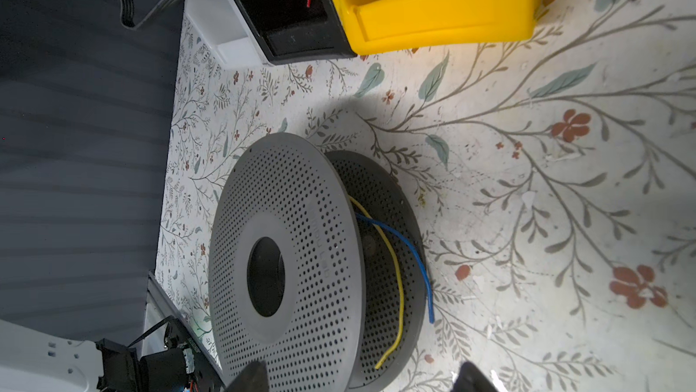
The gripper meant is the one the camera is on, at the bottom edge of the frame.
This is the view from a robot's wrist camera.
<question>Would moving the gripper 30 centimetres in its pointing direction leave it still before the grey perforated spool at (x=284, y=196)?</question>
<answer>no</answer>
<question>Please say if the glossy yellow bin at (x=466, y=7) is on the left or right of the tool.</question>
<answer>right</answer>
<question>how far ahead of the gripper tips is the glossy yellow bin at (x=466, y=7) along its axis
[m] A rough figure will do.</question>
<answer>approx. 0.12 metres</answer>
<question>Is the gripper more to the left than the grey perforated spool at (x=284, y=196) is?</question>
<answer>no</answer>
